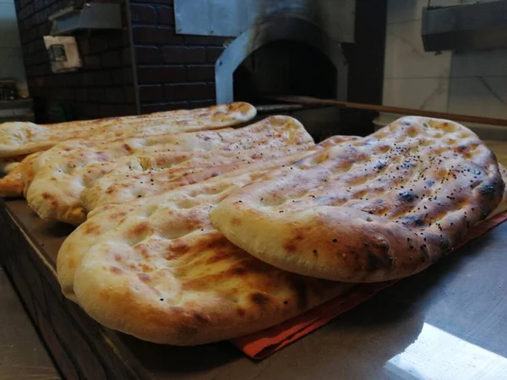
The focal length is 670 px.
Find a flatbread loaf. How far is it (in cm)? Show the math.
Position in the image: (123, 209)
Endpoints: (60, 252), (354, 138)
Size in pixels = √((354 − 60)² + (252 − 138)²) = 315 px
Real size ≈ 41.1 cm
Depth = focal length × real size / size in pixels = 670 × 41.1 / 315 = 87.4 cm
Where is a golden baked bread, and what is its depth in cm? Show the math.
Position in the image: (179, 268)
Endpoints: (57, 256), (349, 286)
Size in pixels = √((349 − 57)² + (286 − 256)²) = 294 px
Real size ≈ 35.5 cm
Depth = focal length × real size / size in pixels = 670 × 35.5 / 294 = 80.9 cm
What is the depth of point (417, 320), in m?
0.811
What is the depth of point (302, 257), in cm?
79.2
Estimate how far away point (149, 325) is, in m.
0.765
